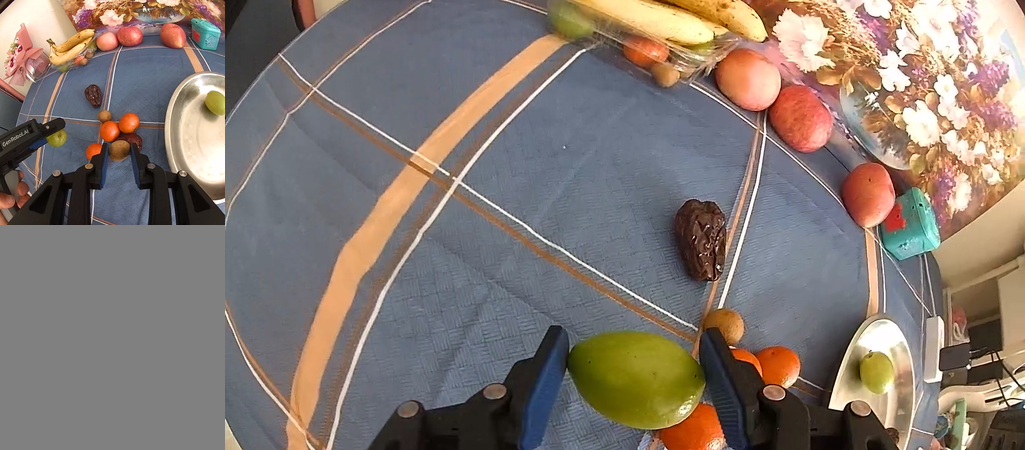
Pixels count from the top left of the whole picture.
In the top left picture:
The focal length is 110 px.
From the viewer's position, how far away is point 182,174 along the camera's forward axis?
0.057m

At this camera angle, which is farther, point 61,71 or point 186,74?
point 61,71

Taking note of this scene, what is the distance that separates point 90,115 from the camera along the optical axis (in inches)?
9.17

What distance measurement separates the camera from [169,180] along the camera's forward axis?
2.33 inches

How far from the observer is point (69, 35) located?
1.283 feet

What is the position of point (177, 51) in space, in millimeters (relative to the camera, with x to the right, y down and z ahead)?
(169, -167, 206)

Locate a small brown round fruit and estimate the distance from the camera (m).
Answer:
(119, 150), 0.111 m

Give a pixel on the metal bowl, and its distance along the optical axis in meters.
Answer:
(174, 107), 0.142 meters

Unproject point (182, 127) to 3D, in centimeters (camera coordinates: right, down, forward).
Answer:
(11.5, 2.3, 14.7)

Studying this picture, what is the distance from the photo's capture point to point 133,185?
14.2 centimetres

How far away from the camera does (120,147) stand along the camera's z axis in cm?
11.2

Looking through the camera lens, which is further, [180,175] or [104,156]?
[104,156]

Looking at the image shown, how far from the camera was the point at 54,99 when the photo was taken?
32.3 centimetres

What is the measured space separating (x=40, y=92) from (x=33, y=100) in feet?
0.229

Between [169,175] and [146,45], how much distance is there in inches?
12.50

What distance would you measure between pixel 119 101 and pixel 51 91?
293mm

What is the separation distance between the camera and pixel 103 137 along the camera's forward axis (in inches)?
7.00

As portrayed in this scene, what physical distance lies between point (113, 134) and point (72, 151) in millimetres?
116

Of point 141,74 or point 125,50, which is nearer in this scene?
point 141,74
